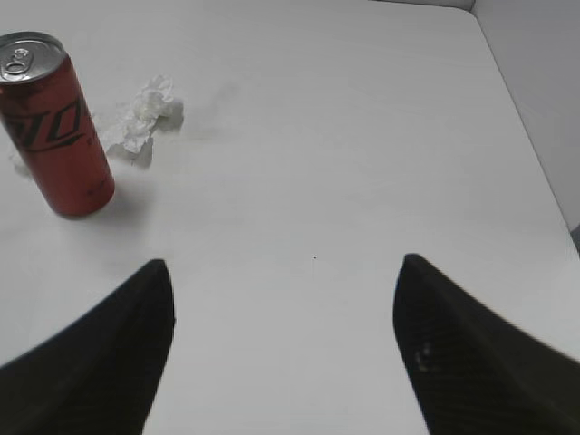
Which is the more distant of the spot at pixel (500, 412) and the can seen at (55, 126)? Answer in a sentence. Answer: Comparing how far the spot at pixel (500, 412) and the can seen at (55, 126) are from the camera, the farther is the can seen at (55, 126).
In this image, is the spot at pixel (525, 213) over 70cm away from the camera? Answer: no
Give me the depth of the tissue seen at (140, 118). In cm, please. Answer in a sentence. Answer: The tissue seen at (140, 118) appears at a camera distance of 43.0cm.
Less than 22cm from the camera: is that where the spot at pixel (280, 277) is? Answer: no
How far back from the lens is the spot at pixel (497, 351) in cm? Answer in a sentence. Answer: The spot at pixel (497, 351) is at a depth of 7.6cm.
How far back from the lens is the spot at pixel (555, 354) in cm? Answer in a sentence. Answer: In camera coordinates, the spot at pixel (555, 354) has a depth of 7.5cm.
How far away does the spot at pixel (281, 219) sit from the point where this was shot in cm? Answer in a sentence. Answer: The spot at pixel (281, 219) is at a depth of 38.6cm.
